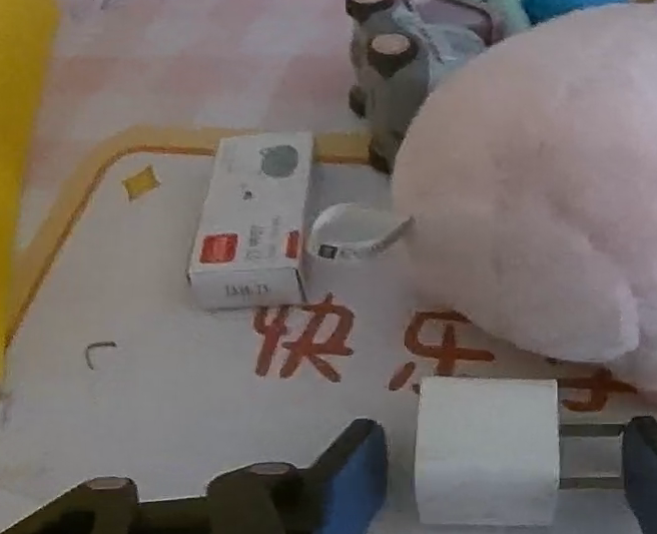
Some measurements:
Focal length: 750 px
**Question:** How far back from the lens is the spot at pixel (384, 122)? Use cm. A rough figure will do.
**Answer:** 21

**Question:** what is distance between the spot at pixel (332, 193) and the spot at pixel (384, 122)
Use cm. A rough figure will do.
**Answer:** 3

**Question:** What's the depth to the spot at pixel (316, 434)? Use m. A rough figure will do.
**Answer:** 0.17

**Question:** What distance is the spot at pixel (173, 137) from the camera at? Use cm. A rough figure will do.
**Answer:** 25

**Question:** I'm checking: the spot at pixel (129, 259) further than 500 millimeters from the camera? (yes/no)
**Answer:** No

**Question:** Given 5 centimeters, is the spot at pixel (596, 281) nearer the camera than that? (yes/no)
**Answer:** No

